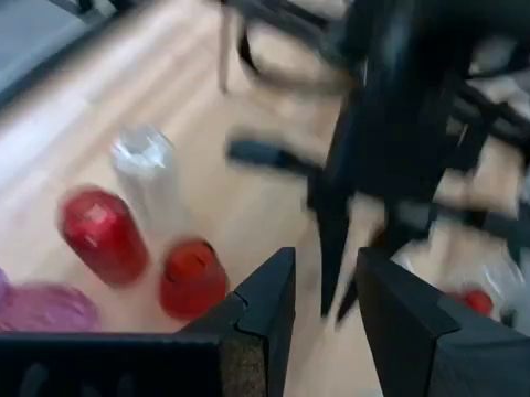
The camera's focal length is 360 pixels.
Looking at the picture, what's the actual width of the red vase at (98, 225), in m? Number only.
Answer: 0.048
